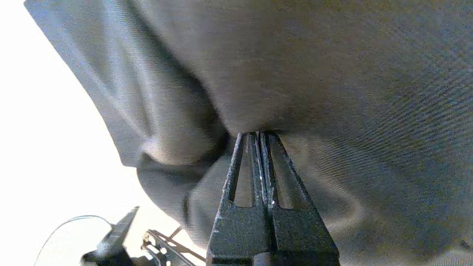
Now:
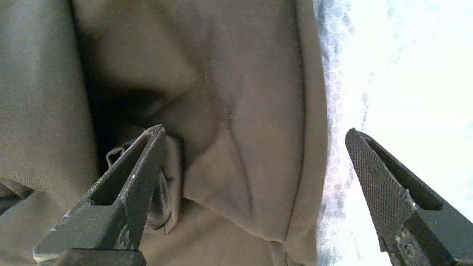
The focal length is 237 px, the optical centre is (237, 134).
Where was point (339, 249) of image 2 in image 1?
out of view
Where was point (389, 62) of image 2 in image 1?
out of view
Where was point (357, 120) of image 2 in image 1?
out of view
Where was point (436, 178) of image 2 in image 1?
out of view
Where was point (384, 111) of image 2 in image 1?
out of view
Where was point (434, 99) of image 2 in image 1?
out of view
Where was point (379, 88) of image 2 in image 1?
out of view
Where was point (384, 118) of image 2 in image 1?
out of view
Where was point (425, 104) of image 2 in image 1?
out of view
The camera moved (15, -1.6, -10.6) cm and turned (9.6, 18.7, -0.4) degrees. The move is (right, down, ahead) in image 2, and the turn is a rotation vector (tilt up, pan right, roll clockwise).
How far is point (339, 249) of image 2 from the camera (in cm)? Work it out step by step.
In image 1: out of view, so can't triangulate
Depth: about 20.1 cm
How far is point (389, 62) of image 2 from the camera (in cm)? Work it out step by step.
In image 1: out of view, so can't triangulate
Depth: about 14.9 cm
